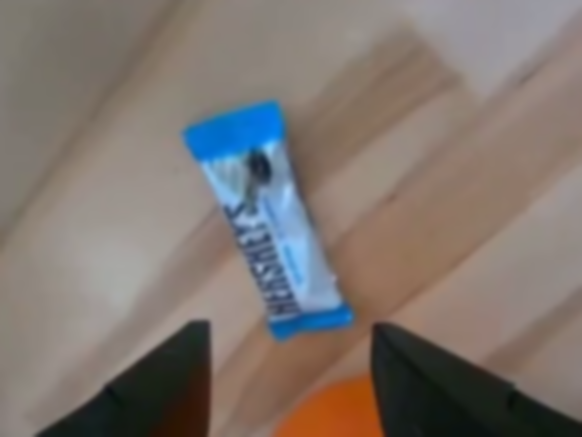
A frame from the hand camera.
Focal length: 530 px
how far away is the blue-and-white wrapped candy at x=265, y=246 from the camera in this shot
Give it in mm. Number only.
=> 196
